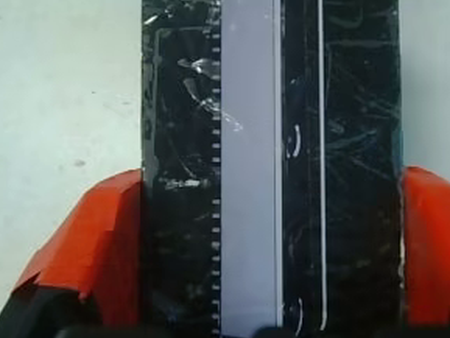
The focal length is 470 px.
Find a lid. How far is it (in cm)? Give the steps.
Location: (270, 128)
Endpoints: (144, 116), (400, 116)
Size in pixels = 400 - 144 = 256 px
True size ≈ 6.1 cm
Distance = focal length × true size / size in pixels = 470 × 6.1 / 256 = 11.2 cm
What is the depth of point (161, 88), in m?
0.112
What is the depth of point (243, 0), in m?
0.112
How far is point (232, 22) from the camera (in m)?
0.112
